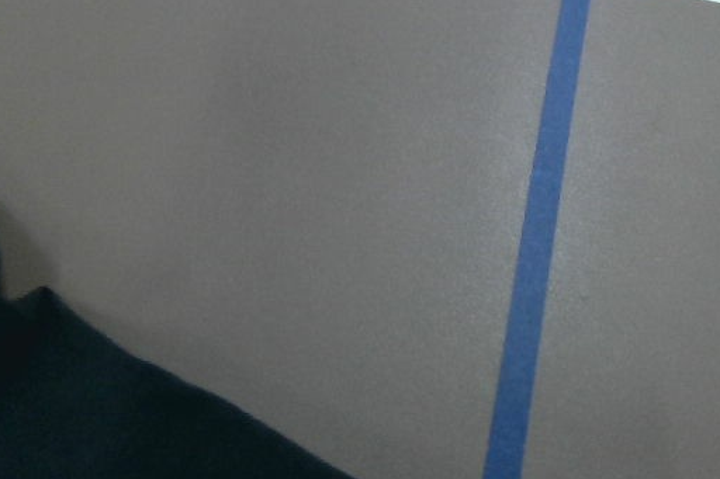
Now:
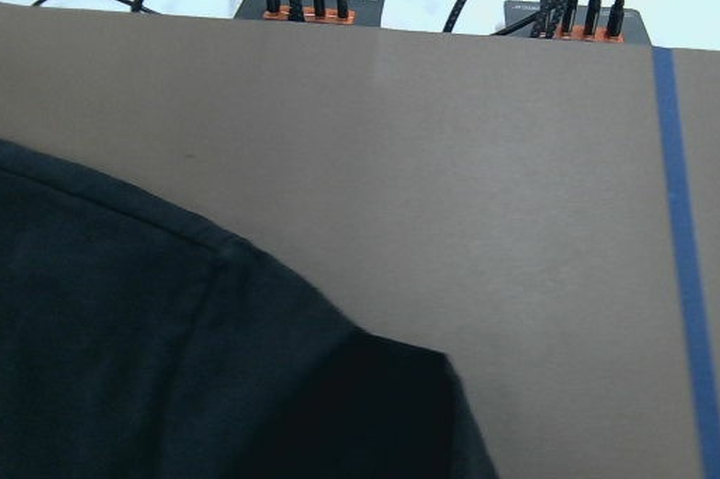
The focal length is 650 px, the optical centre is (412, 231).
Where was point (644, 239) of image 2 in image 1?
[486, 225]
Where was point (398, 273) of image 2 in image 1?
[141, 223]
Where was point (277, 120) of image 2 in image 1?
[48, 5]
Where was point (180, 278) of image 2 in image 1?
out of view
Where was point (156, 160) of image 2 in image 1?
out of view
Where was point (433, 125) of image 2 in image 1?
[248, 38]
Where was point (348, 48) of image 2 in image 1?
out of view
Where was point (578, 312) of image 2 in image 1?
[367, 310]
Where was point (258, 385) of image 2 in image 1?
out of view
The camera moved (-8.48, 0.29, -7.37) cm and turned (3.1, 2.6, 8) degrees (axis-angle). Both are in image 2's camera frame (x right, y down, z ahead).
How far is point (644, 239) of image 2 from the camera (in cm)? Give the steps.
In image 1: (486, 225)
Lens distortion: small
Without the rotation = (486, 225) rotated by (-3.1, -2.6, -8) degrees = (457, 252)
Disparity in x = 457 − 644 = -187 px
Pixels from centre = 457 − 412 = 45 px
Depth = (focal length × move right − pixels from centre × move ahead) ÷ disparity = (650 × (-8.48) − 45 × (-7.37)) ÷ (-187) = (-5512 − (-331.65)) ÷ (-187) = -5180.35 ÷ (-187) = 27.7 cm
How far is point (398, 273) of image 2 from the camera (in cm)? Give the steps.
In image 1: (141, 223)
Lens distortion: small
Without the rotation = (141, 223) rotated by (-3.1, -2.6, -8) degrees = (109, 299)
Disparity in x = 109 − 398 = -289 px
Pixels from centre = 109 − 412 = -303 px
Depth = (focal length × move right − pixels from centre × move ahead) ÷ disparity = (650 × (-8.48) − (-303) × (-7.37)) ÷ (-289) = (-5512 − 2233.11) ÷ (-289) = -7745.11 ÷ (-289) = 26.8 cm
